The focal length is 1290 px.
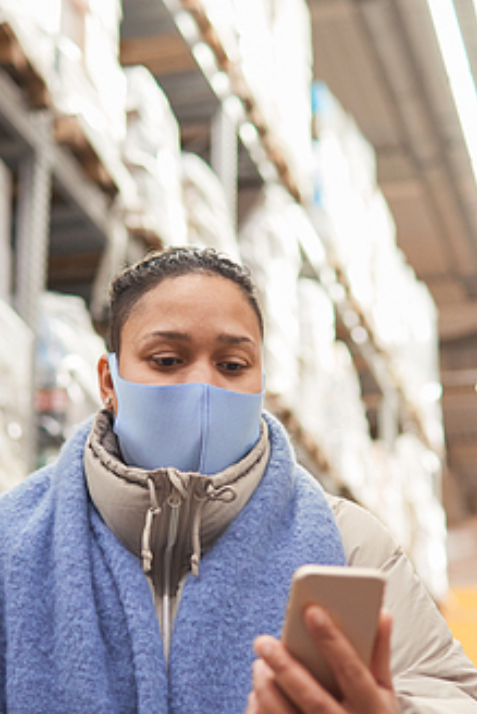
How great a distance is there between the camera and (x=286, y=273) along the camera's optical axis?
6063mm

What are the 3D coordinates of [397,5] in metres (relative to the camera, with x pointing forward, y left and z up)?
(9.73, -1.16, 2.56)

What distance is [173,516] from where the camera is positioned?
81.7 inches

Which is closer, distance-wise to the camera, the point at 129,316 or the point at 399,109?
the point at 129,316

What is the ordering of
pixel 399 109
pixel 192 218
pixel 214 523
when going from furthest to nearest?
pixel 399 109 > pixel 192 218 > pixel 214 523

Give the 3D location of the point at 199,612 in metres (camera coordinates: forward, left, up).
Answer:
(1.99, 0.06, -0.40)

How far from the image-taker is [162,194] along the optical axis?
489cm

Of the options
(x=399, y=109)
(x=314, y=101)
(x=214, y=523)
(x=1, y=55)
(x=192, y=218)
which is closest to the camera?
(x=214, y=523)

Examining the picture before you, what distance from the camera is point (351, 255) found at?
741cm

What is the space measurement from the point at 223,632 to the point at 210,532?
19cm

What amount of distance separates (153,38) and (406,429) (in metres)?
4.18

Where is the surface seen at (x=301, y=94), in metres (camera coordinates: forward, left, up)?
(6.79, -0.32, 1.34)

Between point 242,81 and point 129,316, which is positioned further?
point 242,81

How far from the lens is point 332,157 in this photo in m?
7.27

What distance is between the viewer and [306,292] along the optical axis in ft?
21.2

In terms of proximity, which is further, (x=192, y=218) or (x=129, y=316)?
(x=192, y=218)

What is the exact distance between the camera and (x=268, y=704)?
129 centimetres

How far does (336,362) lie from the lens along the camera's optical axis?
697 centimetres

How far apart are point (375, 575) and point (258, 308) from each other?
3.77 ft

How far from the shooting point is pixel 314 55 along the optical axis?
10.4 m

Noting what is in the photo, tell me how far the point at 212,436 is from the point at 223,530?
0.52 ft

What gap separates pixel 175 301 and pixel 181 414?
0.20 meters

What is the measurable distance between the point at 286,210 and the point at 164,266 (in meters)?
4.09
